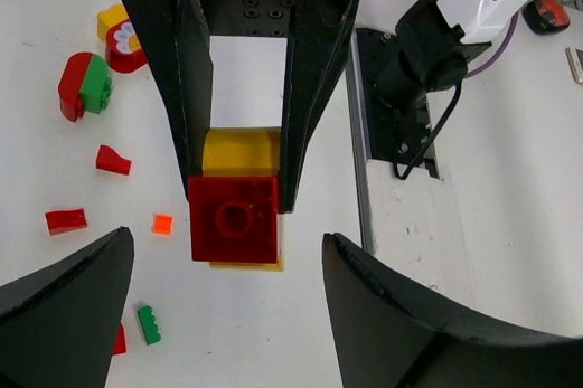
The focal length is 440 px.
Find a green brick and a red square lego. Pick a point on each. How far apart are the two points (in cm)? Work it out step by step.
Green brick: pixel (94, 93), depth: about 41.3 cm
Red square lego: pixel (234, 210), depth: about 16.0 cm
Offset in the image plane: about 16.9 cm
Depth offset = 41.3 - 16.0 = 25.3 cm
Straight-line distance = sqrt(offset in the image plane^2 + depth offset^2) = sqrt(16.9^2 + 25.3^2) = 30.4 cm
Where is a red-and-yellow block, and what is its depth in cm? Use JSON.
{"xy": [236, 151], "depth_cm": 17.6}
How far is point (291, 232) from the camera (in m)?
0.461
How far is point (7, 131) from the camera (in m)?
0.405
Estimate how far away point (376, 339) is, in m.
0.093
